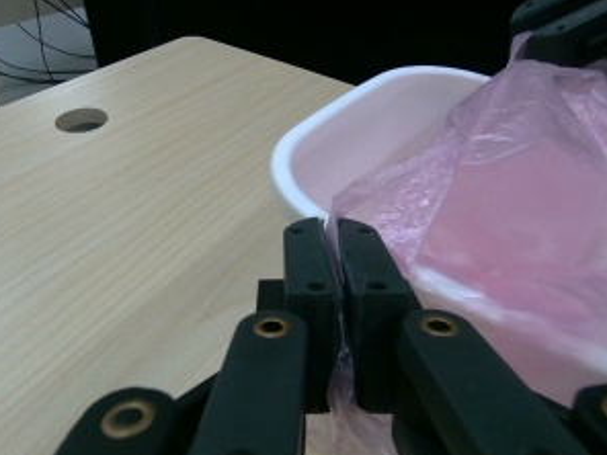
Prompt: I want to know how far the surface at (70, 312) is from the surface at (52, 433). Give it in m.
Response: 0.075 m

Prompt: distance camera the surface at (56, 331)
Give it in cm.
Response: 25.8 cm

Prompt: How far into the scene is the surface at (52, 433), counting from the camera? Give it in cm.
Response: 21.6 cm

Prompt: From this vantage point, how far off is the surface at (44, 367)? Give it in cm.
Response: 24.0 cm

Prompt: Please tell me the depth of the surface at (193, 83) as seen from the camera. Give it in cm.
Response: 51.6 cm

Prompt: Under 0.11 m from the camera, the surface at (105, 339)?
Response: no

